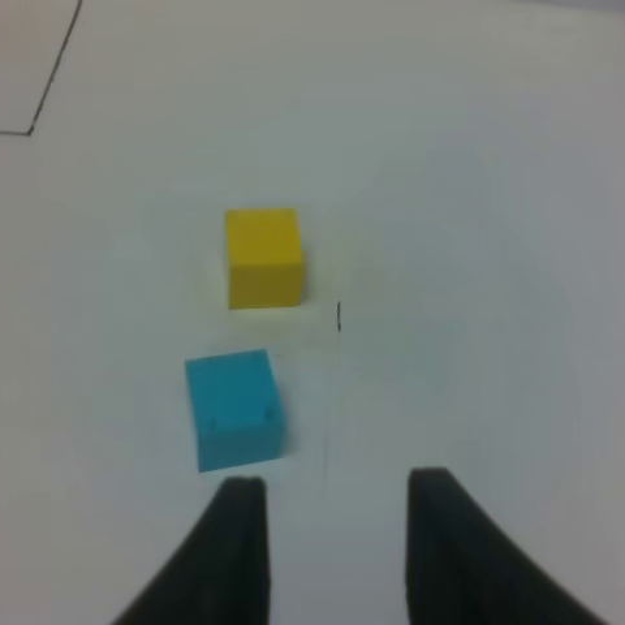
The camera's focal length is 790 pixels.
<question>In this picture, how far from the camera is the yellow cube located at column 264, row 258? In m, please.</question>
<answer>0.420</answer>
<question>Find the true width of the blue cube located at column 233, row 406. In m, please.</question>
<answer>0.041</answer>
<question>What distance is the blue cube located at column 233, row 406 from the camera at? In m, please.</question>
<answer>0.364</answer>
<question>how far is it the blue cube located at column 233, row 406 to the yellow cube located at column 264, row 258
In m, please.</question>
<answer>0.092</answer>
